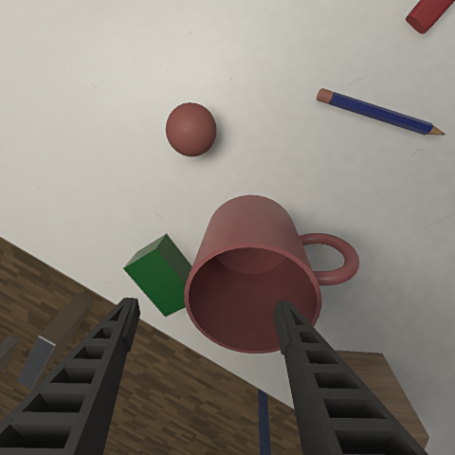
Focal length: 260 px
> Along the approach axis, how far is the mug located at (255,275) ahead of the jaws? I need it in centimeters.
11.2 cm
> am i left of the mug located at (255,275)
yes
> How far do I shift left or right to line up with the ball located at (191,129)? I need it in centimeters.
left 1.4 cm
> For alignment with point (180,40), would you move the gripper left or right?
left
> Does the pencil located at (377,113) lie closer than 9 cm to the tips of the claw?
no
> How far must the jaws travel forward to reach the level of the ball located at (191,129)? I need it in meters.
0.116 m
